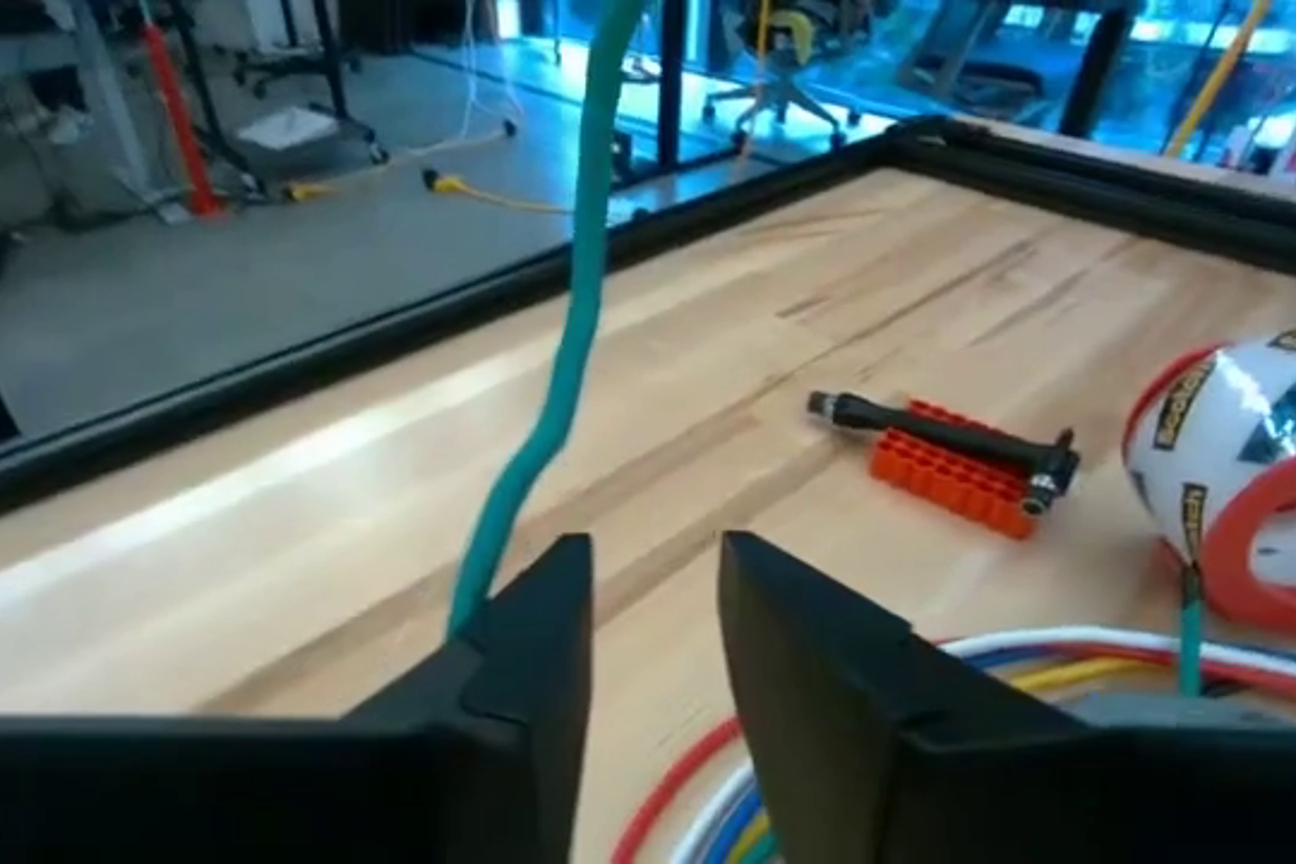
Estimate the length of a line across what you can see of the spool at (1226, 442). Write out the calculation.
Real size ≈ 8.2 cm
Endpoints: (1226, 346), (1226, 613)
Size in the image = 613 - 346 = 267 px
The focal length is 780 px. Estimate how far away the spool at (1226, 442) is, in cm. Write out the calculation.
Depth = focal length · real size / size in the image = 780 · 8.2 / 267 = 24.0 cm
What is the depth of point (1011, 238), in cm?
51.0
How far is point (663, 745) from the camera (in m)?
0.229
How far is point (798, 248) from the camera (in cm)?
50.3
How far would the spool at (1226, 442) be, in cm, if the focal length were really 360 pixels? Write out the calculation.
Depth = focal length · real size / size in the image = 360 · 8.2 / 267 = 11.1 cm
